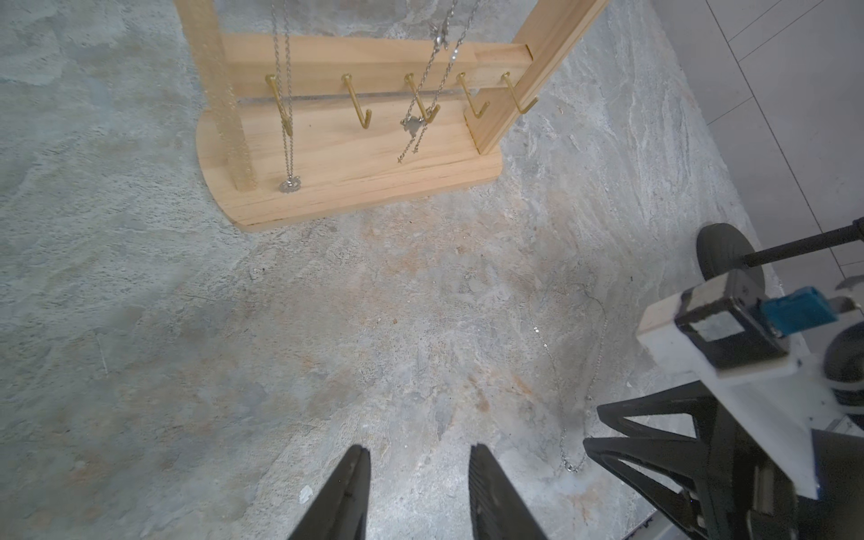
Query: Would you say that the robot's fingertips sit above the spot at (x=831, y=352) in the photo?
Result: No
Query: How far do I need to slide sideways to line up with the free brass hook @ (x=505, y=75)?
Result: 6.1 centimeters to the right
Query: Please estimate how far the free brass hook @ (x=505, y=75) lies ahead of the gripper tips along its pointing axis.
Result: Approx. 19.0 centimeters
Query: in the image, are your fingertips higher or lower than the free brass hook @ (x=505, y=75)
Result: Lower
